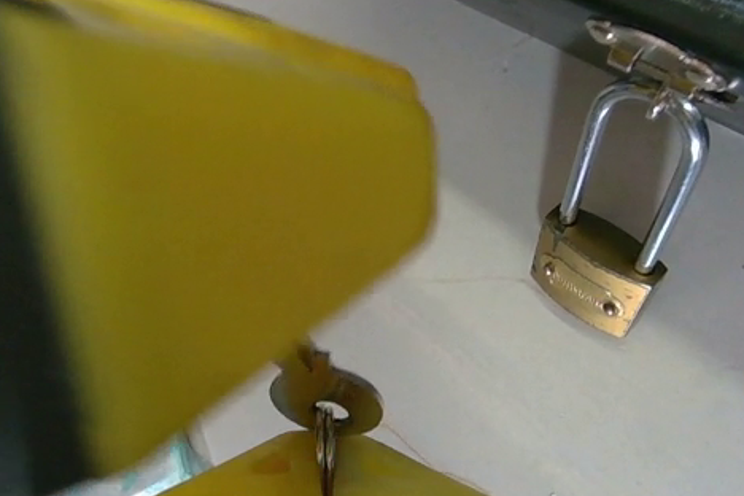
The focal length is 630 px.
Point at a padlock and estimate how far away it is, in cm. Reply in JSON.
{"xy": [596, 271], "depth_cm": 15.0}
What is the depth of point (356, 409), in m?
0.095
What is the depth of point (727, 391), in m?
0.154
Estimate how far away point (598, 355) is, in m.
0.172
